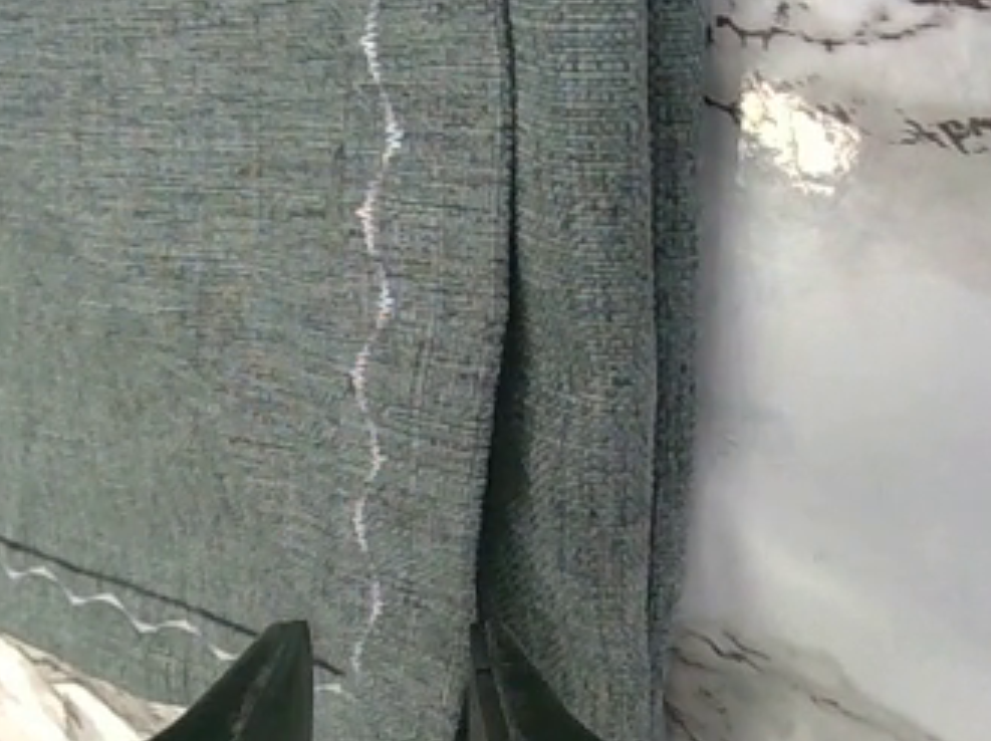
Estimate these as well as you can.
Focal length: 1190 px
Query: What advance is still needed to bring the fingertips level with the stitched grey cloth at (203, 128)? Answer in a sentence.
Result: The fingertips would draw level with the stitched grey cloth after a forward move of 8.6 centimetres.
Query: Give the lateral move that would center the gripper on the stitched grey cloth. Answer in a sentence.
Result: The sideways correction needed to align the end effector with the stitched grey cloth is 3.1 centimetres to the left.
